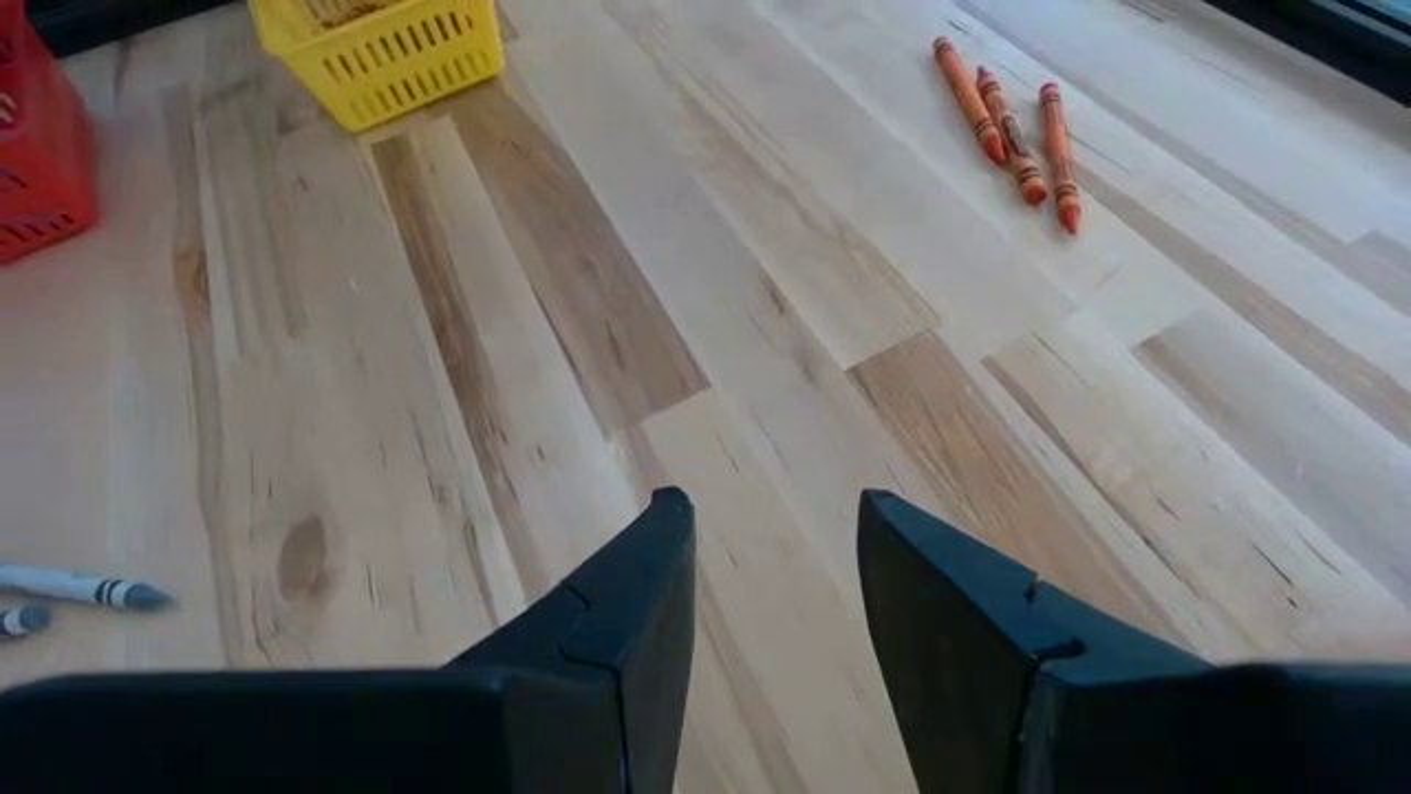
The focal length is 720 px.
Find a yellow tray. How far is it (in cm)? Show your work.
Location: (380, 54)
Edge pixels: (287, 65), (501, 65)
Size in pixels = 501 - 287 = 214 px
Physical size ≈ 10.2 cm
Distance = focal length * physical size / size in pixels = 720 * 10.2 / 214 = 34.3 cm
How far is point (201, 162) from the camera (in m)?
0.38
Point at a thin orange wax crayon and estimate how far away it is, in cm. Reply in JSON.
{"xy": [1050, 100], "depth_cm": 31.9}
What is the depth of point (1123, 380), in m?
0.25
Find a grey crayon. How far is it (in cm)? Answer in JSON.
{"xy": [51, 583], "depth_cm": 24.2}
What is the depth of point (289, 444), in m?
0.27
